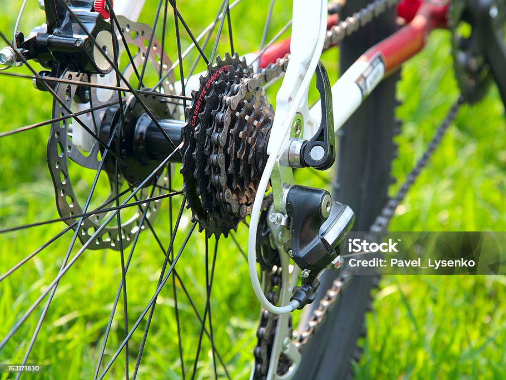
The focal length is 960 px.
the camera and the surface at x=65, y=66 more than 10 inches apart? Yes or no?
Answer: yes
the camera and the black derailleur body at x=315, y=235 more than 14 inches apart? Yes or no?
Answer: yes
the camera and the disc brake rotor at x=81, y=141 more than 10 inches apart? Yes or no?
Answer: yes
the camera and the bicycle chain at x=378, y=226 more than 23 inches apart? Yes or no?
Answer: yes
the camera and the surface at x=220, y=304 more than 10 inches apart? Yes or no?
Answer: yes
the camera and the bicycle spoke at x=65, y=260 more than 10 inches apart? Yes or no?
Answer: yes
